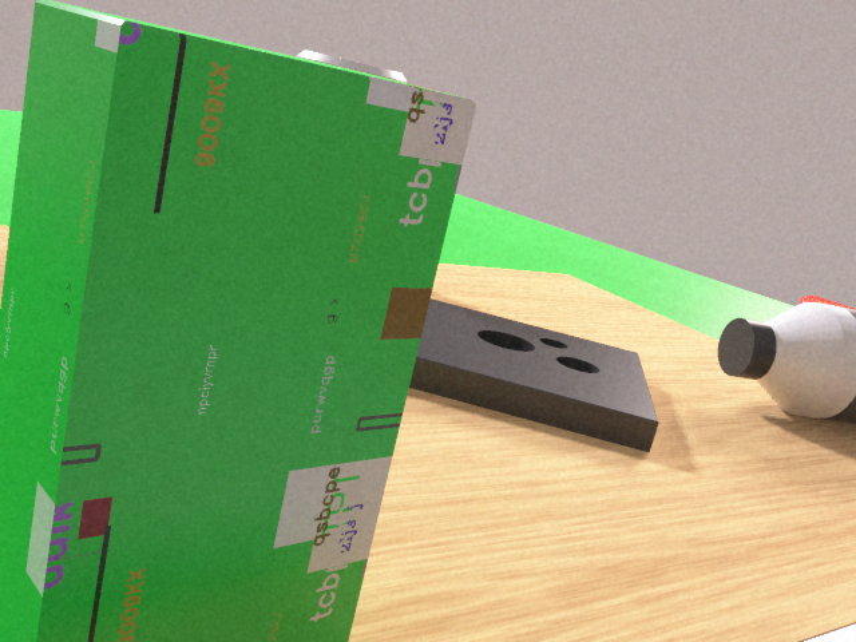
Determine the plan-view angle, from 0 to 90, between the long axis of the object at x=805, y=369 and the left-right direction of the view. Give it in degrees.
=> 13
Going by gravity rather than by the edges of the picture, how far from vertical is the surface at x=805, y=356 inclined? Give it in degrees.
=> 14
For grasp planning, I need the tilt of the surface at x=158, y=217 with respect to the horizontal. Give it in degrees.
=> 90
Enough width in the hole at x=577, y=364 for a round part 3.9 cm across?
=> No.
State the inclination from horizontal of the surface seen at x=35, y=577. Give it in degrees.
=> 90
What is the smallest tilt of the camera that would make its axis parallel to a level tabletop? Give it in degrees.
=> 15
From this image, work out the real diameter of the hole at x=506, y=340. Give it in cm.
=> 2.8
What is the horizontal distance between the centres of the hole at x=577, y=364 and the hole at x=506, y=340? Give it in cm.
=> 3.6
